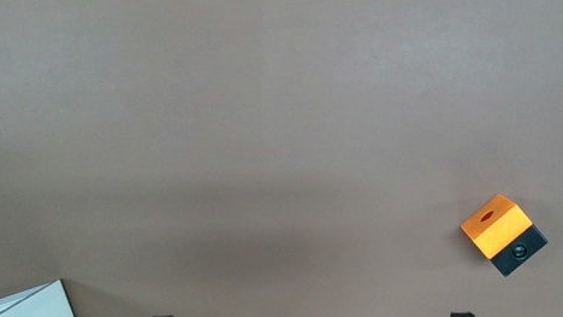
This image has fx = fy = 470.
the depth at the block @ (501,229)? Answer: 58.1 centimeters.
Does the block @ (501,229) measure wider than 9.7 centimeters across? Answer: No.
